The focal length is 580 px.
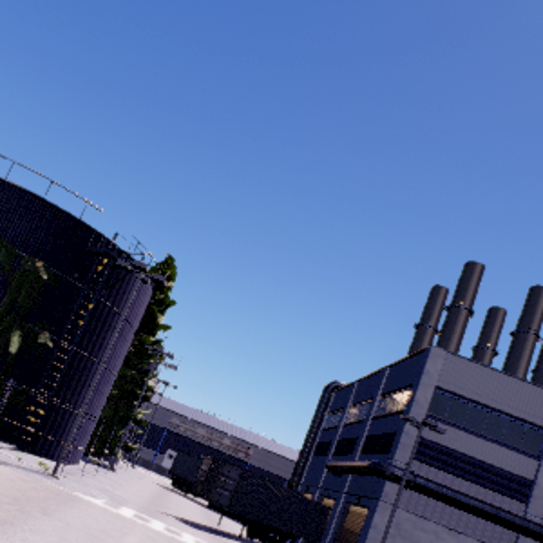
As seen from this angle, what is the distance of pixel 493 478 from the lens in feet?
118

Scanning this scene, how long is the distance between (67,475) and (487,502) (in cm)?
2464

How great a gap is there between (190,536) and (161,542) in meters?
5.26

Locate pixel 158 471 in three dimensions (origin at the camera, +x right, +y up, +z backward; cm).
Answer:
(-1539, -2724, -7455)

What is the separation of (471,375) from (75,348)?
2404cm

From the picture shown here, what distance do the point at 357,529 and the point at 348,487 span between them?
471cm

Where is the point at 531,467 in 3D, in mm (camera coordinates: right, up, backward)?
(15033, -11897, -36523)

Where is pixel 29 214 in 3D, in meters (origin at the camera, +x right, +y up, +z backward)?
(-12.26, 2.89, -28.22)

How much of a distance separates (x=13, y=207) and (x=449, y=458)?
28.7 metres

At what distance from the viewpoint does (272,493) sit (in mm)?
32671

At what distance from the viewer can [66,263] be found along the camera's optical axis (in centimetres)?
2910

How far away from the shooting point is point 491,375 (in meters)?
38.0

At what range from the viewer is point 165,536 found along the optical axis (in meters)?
20.4

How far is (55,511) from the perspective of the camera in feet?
51.9

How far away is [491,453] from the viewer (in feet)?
120

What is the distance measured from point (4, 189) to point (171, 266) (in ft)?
72.0

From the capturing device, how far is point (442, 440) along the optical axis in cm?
3625

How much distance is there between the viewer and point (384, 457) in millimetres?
37452
